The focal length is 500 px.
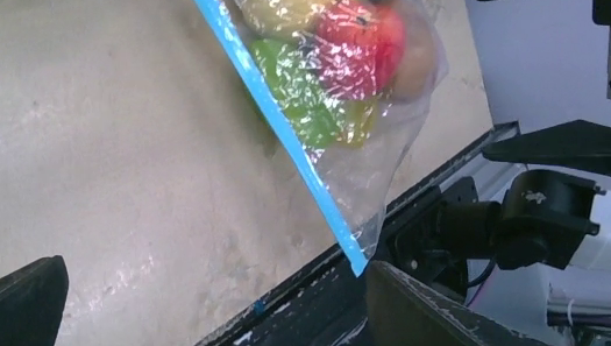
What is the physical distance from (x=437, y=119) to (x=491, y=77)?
8.74 inches

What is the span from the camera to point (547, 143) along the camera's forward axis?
1.054 ft

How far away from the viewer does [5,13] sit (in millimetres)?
264

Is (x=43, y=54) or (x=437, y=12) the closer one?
(x=43, y=54)

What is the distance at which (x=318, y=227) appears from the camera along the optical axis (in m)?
0.449

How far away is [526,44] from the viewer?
2.497ft

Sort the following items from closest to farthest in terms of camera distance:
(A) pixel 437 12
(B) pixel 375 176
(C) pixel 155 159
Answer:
(C) pixel 155 159 → (B) pixel 375 176 → (A) pixel 437 12

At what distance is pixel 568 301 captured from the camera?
825 mm

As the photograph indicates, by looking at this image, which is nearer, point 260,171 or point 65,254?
point 65,254

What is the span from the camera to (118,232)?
11.94 inches

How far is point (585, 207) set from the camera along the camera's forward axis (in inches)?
19.14

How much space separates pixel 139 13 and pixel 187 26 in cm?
4.0

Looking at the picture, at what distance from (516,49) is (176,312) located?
647 millimetres

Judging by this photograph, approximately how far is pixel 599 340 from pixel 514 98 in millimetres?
477

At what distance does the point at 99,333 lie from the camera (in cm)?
28.8

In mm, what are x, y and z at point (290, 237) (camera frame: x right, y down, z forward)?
(-14, 54, 422)

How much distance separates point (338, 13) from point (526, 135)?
0.485 ft

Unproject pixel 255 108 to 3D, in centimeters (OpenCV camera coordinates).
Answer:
(-4.1, -5.1, 40.3)

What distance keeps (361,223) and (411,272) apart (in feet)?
0.518

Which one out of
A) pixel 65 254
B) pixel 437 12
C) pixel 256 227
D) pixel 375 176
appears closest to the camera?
pixel 65 254

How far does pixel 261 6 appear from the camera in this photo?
33.9cm

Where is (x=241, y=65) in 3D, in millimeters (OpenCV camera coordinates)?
(-42, -68, 322)

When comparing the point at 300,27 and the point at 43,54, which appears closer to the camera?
the point at 43,54
